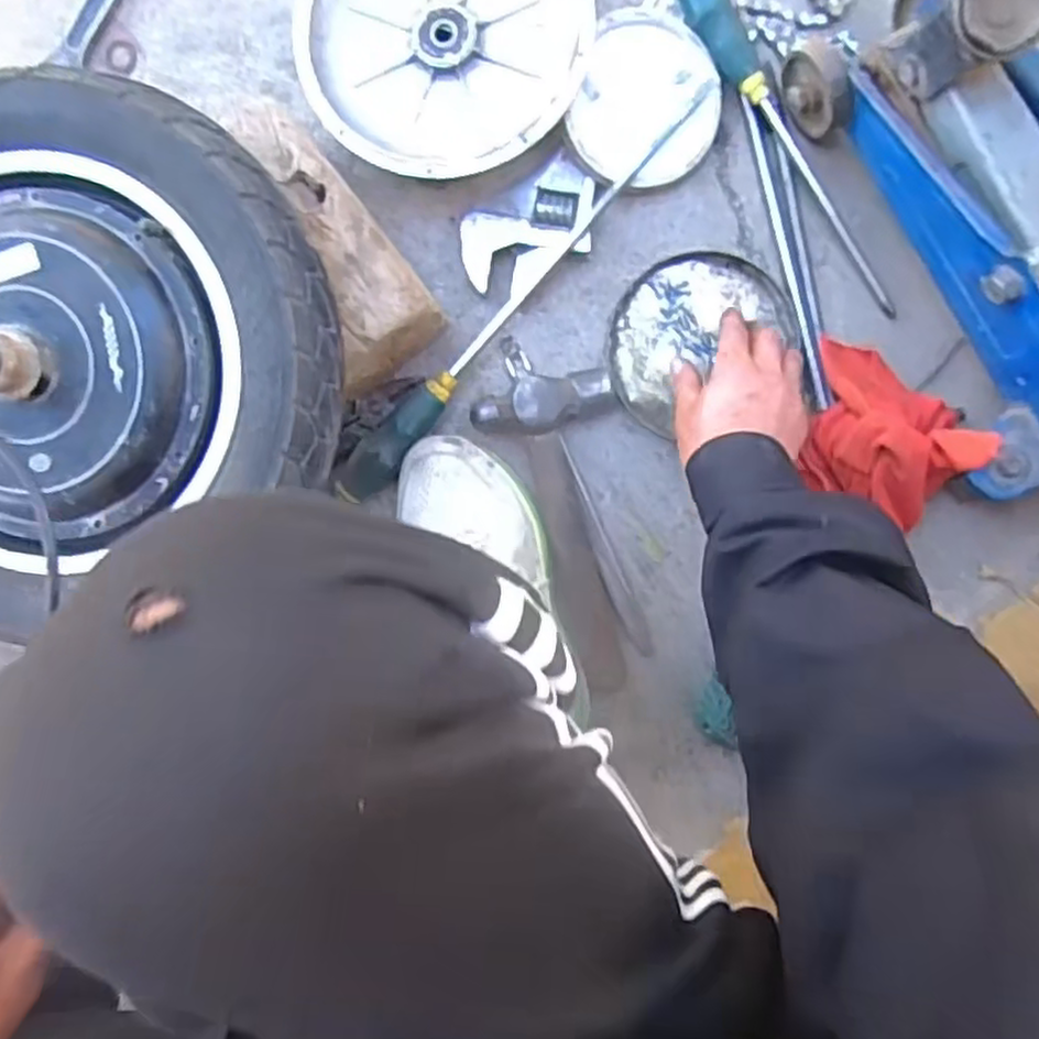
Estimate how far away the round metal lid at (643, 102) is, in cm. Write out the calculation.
Endpoints: (642, 9), (642, 190)
True size ≈ 13.7 cm
Size in the image = 190 - 9 = 181 px
Focal length ≈ 780 px
Distance from the camera = focal length * true size / size in the image = 780 * 13.7 / 181 = 59.0 cm
